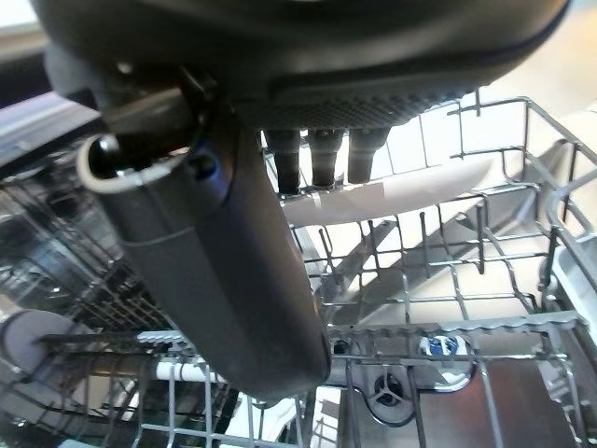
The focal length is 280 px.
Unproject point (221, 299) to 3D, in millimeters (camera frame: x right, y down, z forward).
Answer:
(-18, 15, 66)

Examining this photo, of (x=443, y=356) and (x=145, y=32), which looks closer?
(x=145, y=32)

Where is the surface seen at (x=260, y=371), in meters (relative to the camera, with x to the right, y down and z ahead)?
(-0.011, 0.041, 0.083)

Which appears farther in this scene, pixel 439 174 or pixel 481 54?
pixel 439 174

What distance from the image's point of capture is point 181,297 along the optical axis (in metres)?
0.064

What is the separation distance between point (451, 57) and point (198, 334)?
0.271 feet

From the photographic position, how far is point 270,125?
72 mm

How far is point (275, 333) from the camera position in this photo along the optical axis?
0.077m

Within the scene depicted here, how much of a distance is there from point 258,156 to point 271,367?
60 millimetres

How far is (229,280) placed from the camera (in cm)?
6.4

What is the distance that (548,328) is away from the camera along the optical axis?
0.475 feet

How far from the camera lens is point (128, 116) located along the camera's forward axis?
2.01 inches

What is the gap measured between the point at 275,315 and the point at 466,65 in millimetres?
69

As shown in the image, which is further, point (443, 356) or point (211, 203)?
point (443, 356)

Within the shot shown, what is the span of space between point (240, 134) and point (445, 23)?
0.135 feet

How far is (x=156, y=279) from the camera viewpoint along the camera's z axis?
62mm

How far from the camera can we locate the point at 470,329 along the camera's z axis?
14.9 centimetres

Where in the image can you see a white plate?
[410, 187]
